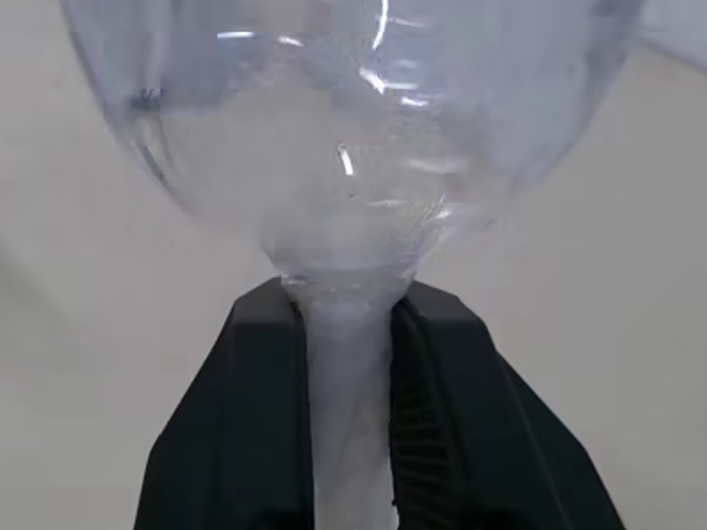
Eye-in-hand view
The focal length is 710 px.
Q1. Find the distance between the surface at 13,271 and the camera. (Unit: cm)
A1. 30.5 cm

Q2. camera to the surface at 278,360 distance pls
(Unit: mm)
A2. 71 mm

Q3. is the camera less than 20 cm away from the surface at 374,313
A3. yes

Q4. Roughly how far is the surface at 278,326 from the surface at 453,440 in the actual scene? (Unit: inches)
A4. 0.9 in

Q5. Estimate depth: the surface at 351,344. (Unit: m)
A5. 0.084 m

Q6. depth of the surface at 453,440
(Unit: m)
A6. 0.067 m

